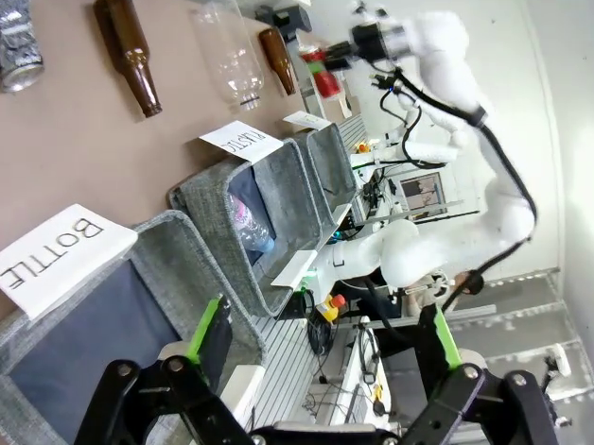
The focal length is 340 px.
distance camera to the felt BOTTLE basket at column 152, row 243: 0.390 m
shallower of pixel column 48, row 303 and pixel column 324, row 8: pixel column 48, row 303
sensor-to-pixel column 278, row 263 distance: 0.658 m
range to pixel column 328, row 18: 2.982 m
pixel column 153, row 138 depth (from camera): 0.473 m
